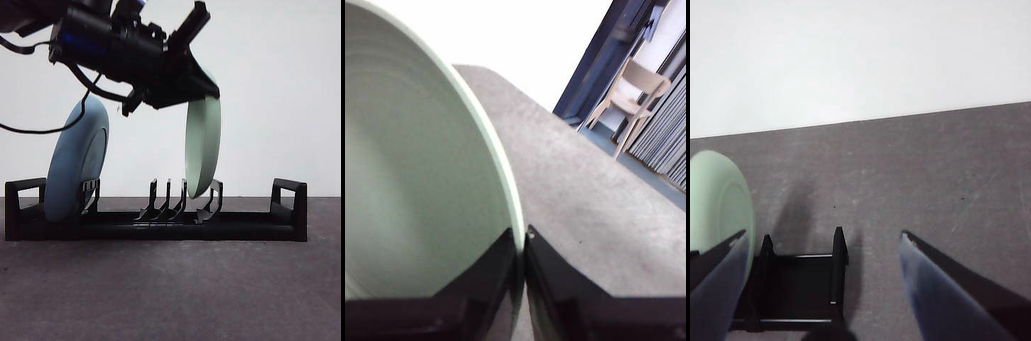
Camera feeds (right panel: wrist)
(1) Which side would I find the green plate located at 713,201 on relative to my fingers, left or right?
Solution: left
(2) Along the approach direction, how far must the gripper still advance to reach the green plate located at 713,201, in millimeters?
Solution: 225
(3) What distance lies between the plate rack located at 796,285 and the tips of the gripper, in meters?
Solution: 0.398
